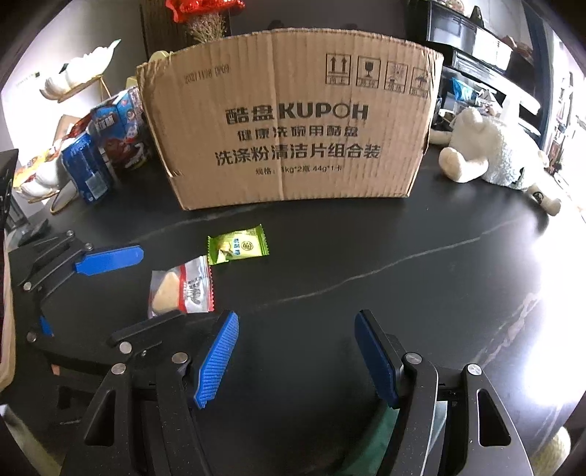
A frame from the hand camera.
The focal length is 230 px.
Operator: Say the depth of the surface at (325, 428).
Robot: Around 10.0 cm
Operator: Which is at a greater distance from the camera, the surface at (175, 223) or the surface at (392, 299)?
Robot: The surface at (175, 223)
Operator: Does the surface at (368, 412) lie beyond 5 cm of the camera? Write 1 for yes and 0 for no.
Robot: 1
Operator: In this picture, how far from the camera is the surface at (433, 194)?
Robot: Around 22.0 cm
Operator: Is the surface at (164, 122) nearer to the point the photo was taken from than the surface at (127, 146)? Write 1 for yes and 0 for no.
Robot: 1
Operator: Using depth, how far is the surface at (127, 146) from the surface at (392, 299)?
Robot: Around 40.6 cm
Operator: Compute the norm of the vector from the surface at (164, 122) to the surface at (325, 428).
Robot: Around 23.3 cm
